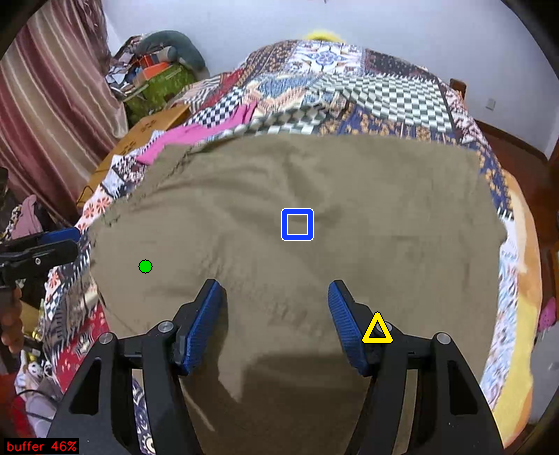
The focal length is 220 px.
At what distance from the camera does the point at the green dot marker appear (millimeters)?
Around 138 millimeters.
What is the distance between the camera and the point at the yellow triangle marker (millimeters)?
Around 70 millimeters.
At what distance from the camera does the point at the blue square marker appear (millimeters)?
Around 156 millimeters.
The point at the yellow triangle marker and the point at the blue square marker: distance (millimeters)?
Around 99 millimeters.
